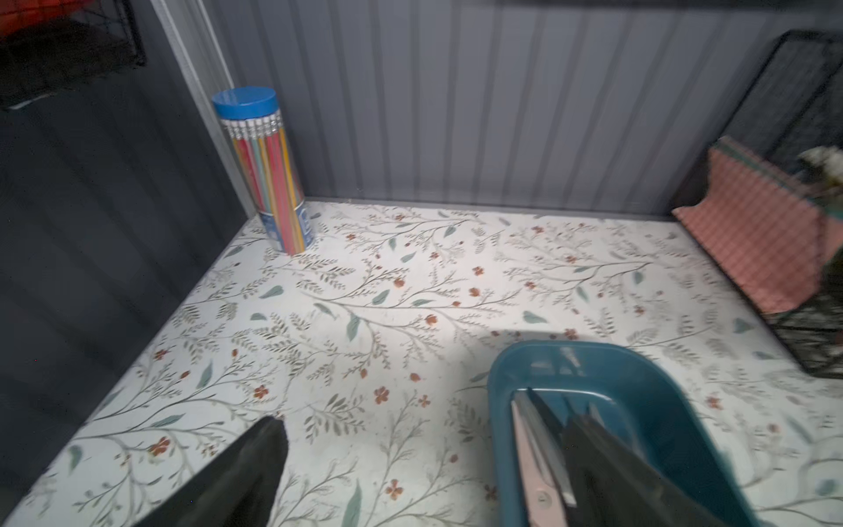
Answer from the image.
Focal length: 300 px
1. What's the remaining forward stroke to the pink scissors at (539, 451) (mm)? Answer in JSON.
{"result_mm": 101}
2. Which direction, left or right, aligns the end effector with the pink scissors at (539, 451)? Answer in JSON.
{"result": "right"}
